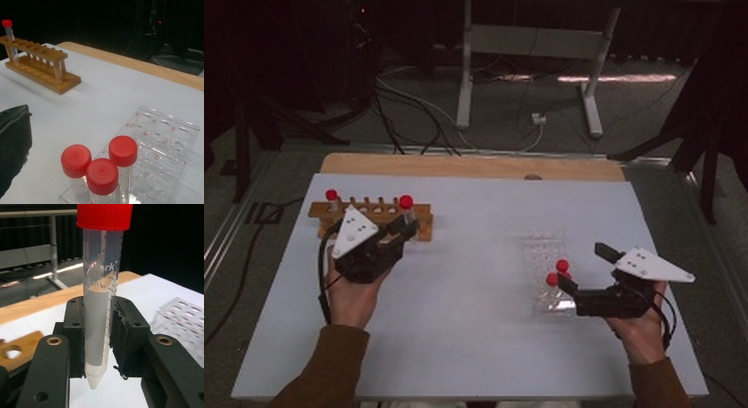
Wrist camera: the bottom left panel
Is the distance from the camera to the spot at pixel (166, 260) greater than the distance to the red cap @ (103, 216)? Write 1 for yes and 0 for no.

1

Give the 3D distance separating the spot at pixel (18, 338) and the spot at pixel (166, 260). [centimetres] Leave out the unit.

120.9

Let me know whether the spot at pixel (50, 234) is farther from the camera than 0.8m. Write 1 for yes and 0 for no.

1

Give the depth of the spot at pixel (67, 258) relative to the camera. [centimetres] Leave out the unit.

243.6

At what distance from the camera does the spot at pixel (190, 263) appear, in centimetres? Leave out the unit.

111.8

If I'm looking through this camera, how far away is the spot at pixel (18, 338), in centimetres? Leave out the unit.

22.1

